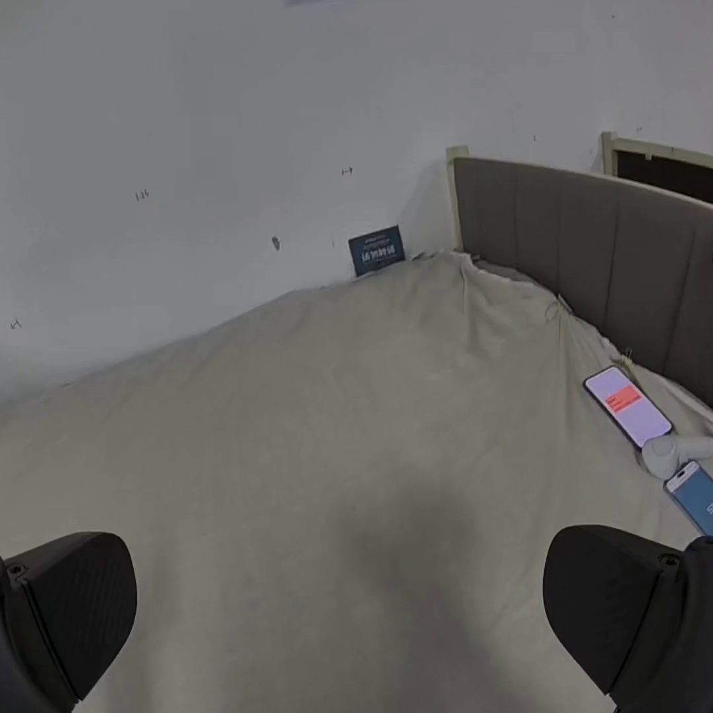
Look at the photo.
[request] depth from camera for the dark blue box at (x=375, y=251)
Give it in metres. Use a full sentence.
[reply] The camera depth at the dark blue box at (x=375, y=251) is 1.22 m.
